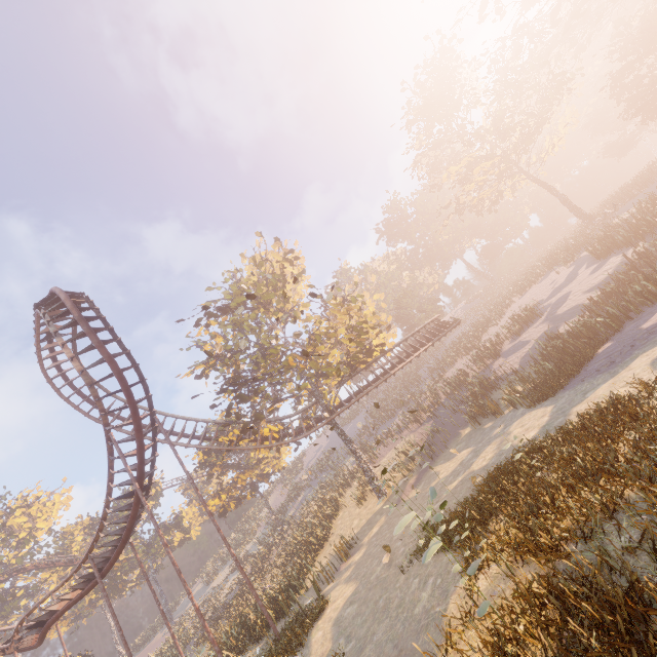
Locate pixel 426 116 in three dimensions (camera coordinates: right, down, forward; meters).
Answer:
(11.56, -25.01, 38.75)

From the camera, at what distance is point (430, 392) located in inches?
1380

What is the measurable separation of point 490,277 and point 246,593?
7136cm

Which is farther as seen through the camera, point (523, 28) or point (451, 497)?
point (523, 28)

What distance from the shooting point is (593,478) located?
643cm

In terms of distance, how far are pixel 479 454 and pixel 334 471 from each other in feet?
98.0

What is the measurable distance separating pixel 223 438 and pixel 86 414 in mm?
10719

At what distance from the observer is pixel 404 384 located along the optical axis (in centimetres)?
5188

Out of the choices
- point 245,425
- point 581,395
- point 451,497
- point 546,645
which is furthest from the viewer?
point 245,425

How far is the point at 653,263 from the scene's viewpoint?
1833 centimetres

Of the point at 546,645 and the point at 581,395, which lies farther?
the point at 581,395

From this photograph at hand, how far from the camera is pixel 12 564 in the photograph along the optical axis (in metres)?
49.6

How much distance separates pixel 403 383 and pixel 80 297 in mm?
44288

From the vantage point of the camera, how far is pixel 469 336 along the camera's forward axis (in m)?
41.9

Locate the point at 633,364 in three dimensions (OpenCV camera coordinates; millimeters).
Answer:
(9602, 1146, 10328)

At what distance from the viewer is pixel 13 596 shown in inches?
1756

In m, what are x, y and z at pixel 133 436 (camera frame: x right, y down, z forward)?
(-9.65, 5.37, 16.30)

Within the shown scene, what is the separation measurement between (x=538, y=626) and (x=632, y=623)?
180 centimetres

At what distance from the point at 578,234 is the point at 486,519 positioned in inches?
1648

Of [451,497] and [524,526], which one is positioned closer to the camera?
[524,526]

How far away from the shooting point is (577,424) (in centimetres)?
888

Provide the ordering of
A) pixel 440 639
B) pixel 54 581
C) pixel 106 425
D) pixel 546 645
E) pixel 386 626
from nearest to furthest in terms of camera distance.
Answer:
pixel 546 645
pixel 440 639
pixel 386 626
pixel 106 425
pixel 54 581

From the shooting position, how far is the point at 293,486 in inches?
2092
